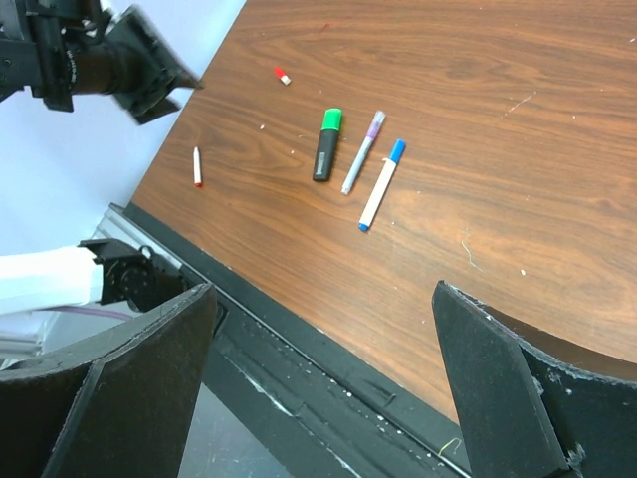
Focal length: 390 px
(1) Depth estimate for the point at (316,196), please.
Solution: Approximately 534 mm.
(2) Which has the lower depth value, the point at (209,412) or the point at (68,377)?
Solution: The point at (68,377).
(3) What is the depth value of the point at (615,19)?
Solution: Approximately 416 mm.
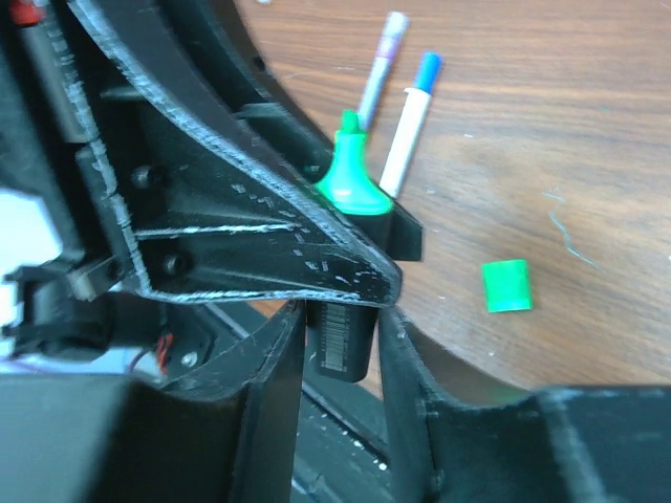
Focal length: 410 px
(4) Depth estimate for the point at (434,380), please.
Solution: Approximately 76 mm.
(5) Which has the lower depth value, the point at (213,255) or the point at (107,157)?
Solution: The point at (107,157).
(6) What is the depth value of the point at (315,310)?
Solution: Approximately 135 mm.
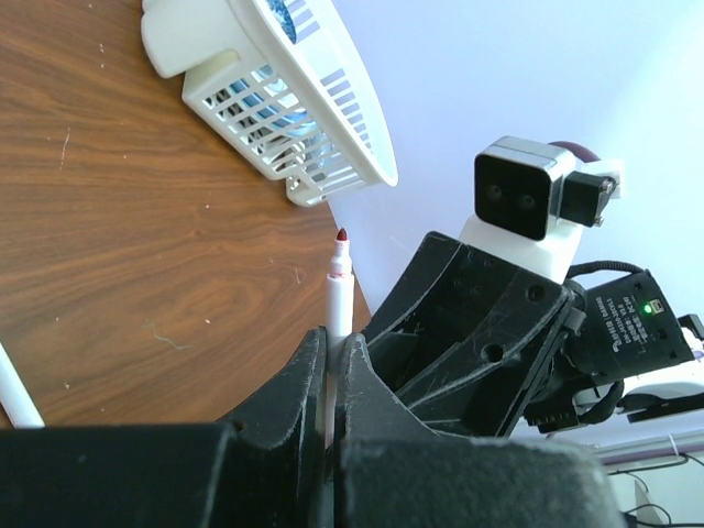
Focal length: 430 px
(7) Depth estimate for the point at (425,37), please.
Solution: Approximately 800 mm.
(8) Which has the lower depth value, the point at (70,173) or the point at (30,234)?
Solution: The point at (30,234).
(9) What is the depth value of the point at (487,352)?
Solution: Approximately 179 mm.
